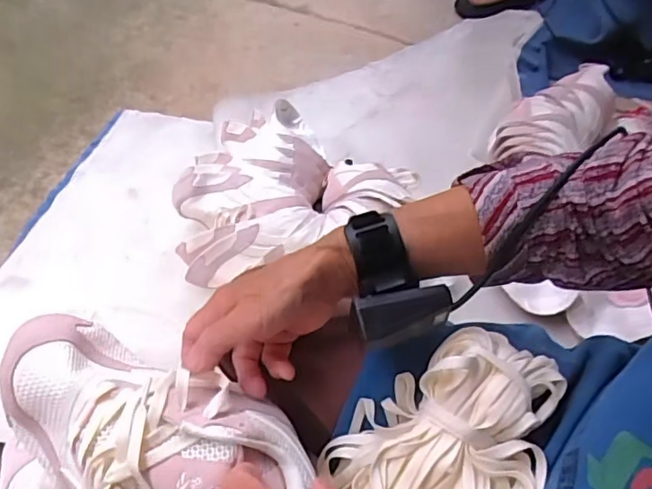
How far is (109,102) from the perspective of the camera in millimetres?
1347

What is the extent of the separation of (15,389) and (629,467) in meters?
0.379

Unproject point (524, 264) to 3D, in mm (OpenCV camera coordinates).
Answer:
(143, 14, 400)

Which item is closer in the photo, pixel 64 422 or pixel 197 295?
pixel 64 422

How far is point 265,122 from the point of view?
1.018 metres

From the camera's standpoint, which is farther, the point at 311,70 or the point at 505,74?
the point at 311,70

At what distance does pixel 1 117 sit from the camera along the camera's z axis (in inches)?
48.55

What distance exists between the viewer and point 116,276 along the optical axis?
1044 mm

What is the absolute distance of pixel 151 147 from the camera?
119.0cm

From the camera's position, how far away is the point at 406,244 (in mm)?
392

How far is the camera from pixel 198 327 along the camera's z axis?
410 mm

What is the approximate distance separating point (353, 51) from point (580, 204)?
1.145m

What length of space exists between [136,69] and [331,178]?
71.7 centimetres

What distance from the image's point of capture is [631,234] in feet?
1.169

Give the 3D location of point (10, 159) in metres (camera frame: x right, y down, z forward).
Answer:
(-0.665, -0.179, 1.175)

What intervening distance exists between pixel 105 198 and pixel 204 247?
0.336 meters

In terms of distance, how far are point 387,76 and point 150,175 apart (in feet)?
1.921

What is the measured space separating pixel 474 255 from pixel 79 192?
0.918 meters

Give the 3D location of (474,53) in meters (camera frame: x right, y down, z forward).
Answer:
(0.347, -0.446, 1.303)

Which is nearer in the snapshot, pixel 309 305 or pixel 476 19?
pixel 309 305

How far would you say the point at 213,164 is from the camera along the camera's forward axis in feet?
3.144

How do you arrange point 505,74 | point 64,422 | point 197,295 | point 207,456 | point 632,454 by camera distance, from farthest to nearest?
1. point 505,74
2. point 197,295
3. point 64,422
4. point 207,456
5. point 632,454

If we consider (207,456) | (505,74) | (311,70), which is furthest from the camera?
(311,70)
